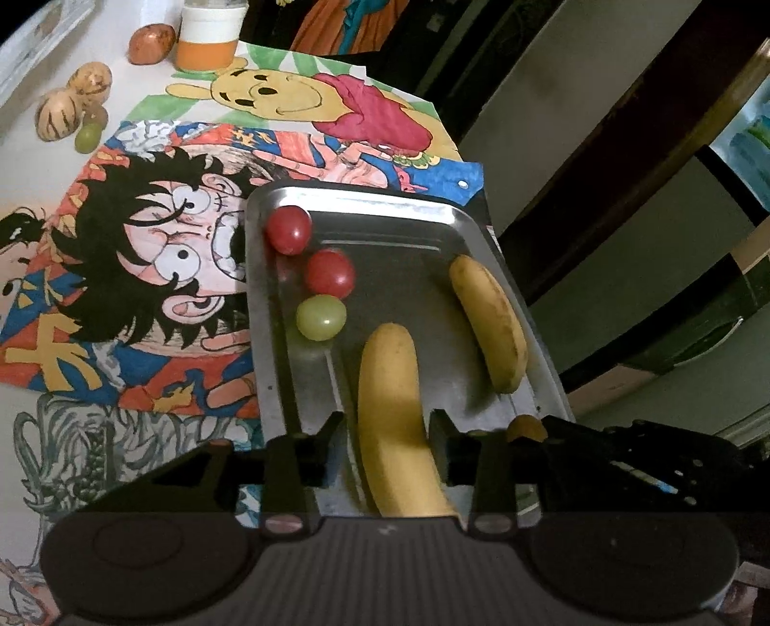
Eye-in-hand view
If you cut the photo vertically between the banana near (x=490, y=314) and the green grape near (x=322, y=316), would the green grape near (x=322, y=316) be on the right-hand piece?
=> no
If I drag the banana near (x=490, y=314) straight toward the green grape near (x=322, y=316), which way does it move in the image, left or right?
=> left
